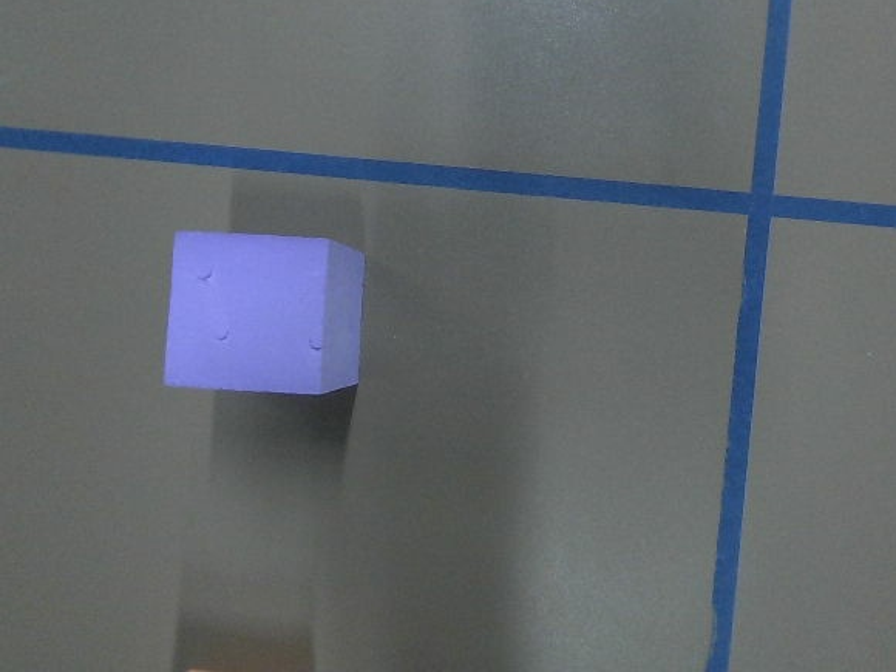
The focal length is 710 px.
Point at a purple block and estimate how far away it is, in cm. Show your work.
Pixel: (266, 308)
Edge pixels: (170, 308), (361, 318)
Size in the image = sqrt((361 - 170)**2 + (318 - 308)**2) = 191 px
Actual size ~ 8.0 cm
Depth = focal length * actual size / size in the image = 710 * 8.0 / 191 = 29.7 cm
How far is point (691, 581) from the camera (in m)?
0.323
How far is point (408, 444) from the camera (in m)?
0.331
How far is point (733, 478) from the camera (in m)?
0.324
